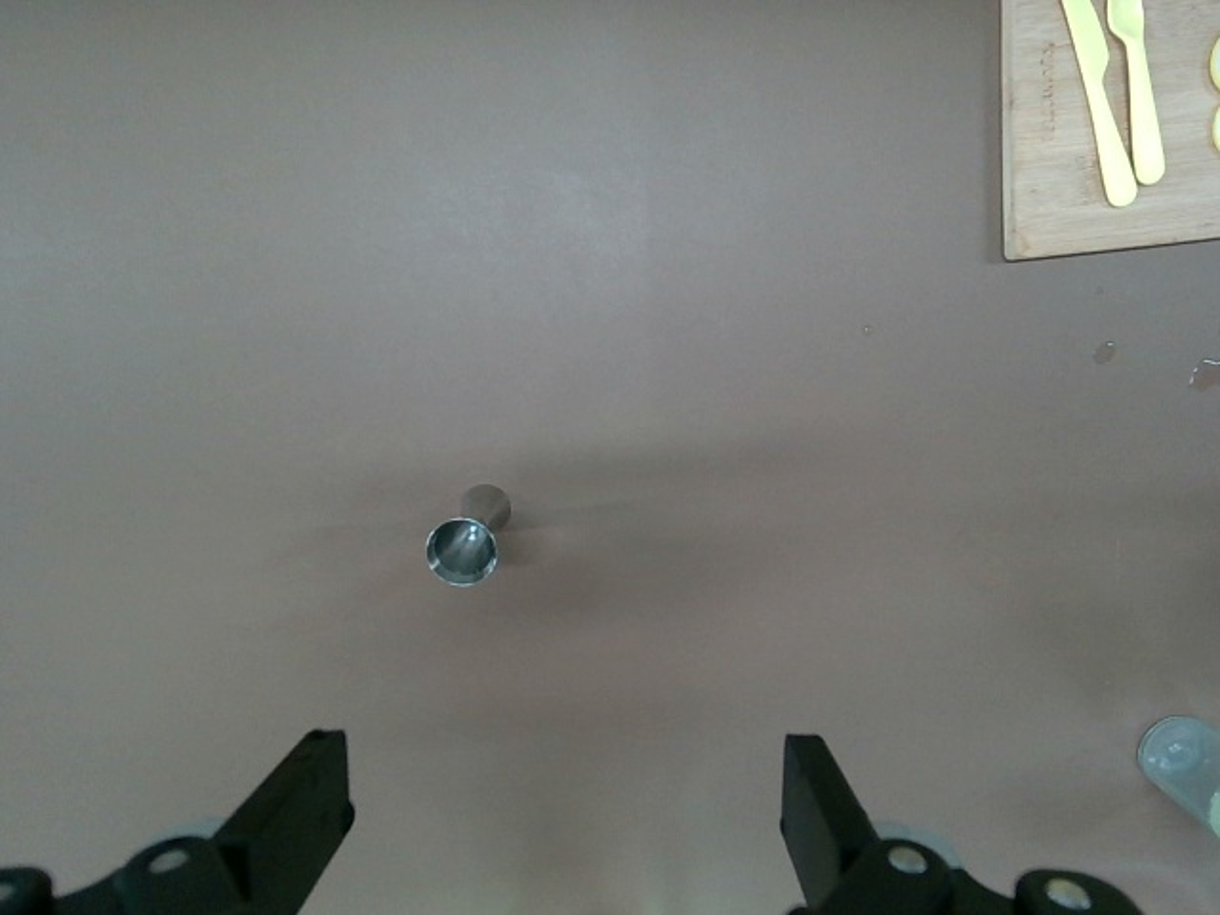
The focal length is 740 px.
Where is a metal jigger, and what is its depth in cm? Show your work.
Position in the image: (464, 557)
Edge pixels: (453, 519), (496, 556)
Apparent span = sqrt((496 - 453)^2 + (556 - 519)^2) = 57 px
Actual span ≈ 4.0 cm
Depth = focal length * actual span / apparent span = 740 * 4.0 / 57 = 51.9 cm
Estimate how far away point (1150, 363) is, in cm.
60.4
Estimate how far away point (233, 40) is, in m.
0.524
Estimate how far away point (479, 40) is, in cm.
53.1
